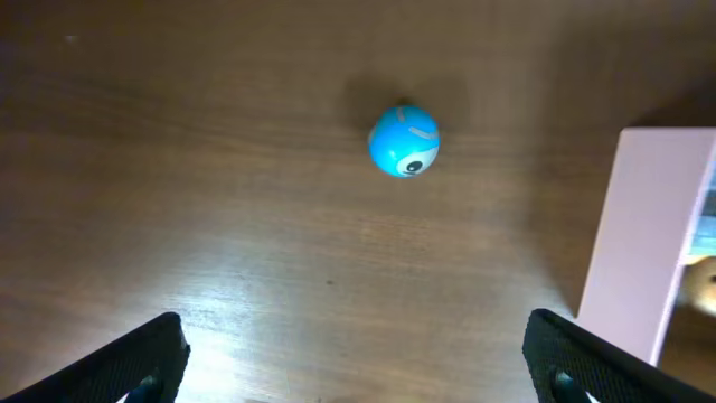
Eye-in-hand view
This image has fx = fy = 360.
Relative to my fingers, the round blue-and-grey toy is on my right.
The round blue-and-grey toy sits 28.6 centimetres from the camera.
